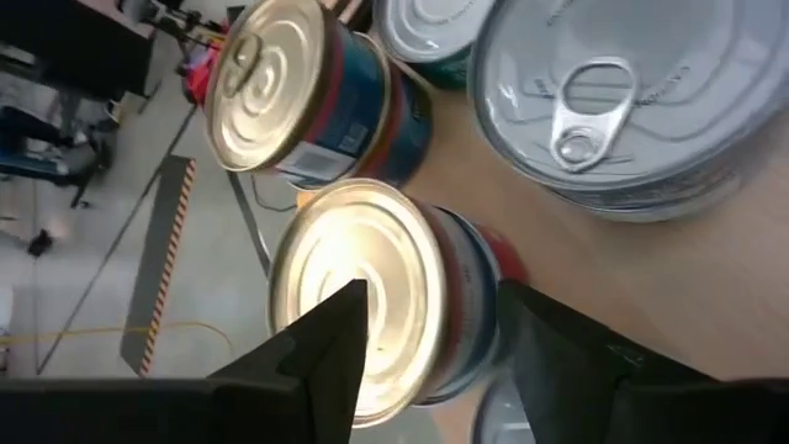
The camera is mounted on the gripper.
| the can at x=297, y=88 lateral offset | Left by 2.0 inches |
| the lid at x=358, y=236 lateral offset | Left by 0.9 inches |
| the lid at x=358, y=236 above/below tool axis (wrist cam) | Up by 0.2 inches |
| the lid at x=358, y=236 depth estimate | 5.4 inches |
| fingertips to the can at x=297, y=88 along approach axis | 2.7 inches |
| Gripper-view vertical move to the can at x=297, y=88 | Up |
